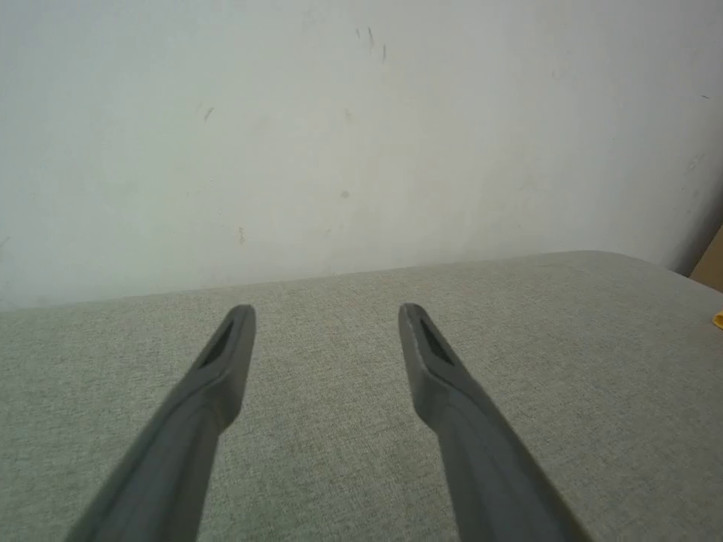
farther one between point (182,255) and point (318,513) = point (182,255)
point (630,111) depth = 0.584 meters
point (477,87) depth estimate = 0.450 meters
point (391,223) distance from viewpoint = 0.500 meters
